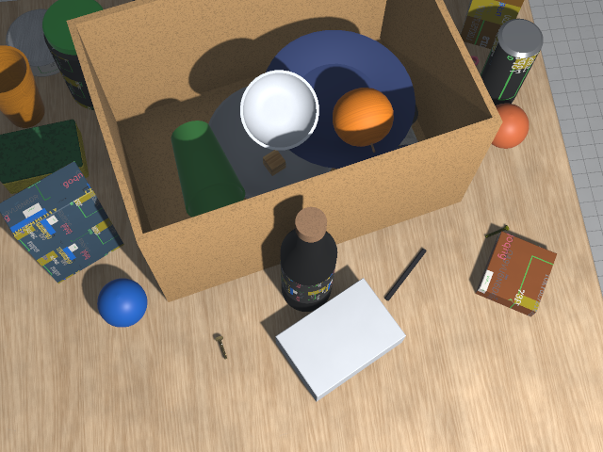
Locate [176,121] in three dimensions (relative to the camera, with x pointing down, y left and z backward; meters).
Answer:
(-0.133, 0.160, -1.081)

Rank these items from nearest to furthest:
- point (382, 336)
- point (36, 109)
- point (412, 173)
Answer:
1. point (412, 173)
2. point (382, 336)
3. point (36, 109)

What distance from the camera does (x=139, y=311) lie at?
37.80 inches

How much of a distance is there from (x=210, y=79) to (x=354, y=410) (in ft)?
1.467

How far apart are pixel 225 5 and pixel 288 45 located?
0.085 m

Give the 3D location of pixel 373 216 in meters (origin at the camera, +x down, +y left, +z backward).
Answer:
(-0.011, -0.084, -0.980)

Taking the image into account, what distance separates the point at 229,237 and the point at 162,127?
0.268m

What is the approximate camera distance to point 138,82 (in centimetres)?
101.9

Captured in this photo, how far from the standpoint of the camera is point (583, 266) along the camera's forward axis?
1.027 m

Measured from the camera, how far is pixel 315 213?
2.620 ft

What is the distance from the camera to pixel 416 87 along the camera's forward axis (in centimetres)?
104.6

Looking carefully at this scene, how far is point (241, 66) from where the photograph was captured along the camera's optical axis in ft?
3.513

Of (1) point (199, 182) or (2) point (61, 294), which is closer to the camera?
(1) point (199, 182)

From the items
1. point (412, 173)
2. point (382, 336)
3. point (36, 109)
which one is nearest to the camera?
point (412, 173)

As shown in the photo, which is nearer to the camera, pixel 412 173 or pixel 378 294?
pixel 412 173

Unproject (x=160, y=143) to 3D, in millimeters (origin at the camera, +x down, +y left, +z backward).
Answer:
(-105, 179, -1071)

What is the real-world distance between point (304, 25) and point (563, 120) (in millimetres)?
1181

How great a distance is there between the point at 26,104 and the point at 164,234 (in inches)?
13.32

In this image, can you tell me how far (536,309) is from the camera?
3.221 ft

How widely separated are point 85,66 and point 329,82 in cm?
27.5

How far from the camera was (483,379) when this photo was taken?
97.9 centimetres

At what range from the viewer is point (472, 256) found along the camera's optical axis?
1.030 meters
